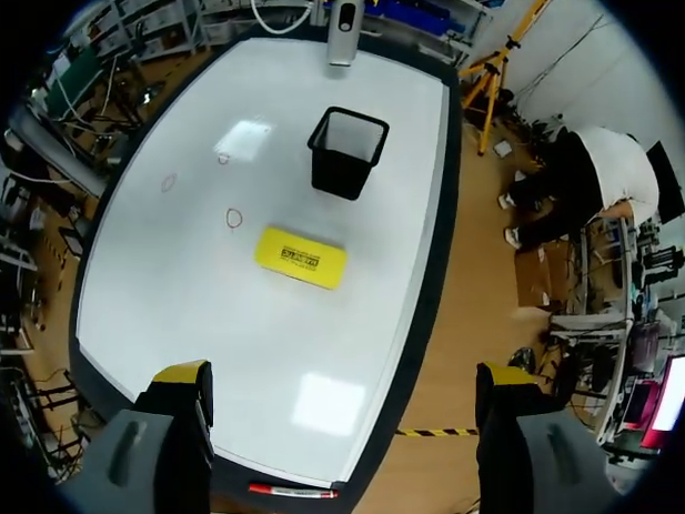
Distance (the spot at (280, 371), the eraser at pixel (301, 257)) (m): 0.151
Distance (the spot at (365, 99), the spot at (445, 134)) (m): 0.170
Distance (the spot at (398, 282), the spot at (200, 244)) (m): 0.283
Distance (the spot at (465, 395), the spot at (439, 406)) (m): 0.183
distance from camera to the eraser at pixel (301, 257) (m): 0.275
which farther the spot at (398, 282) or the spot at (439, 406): spot at (439, 406)
